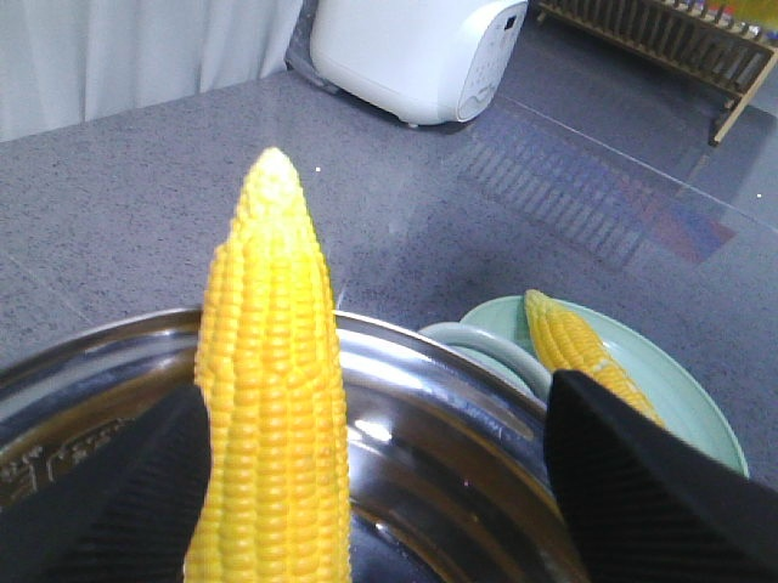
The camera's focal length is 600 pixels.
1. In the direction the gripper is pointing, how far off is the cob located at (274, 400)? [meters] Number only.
0.031
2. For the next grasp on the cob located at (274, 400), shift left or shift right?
left
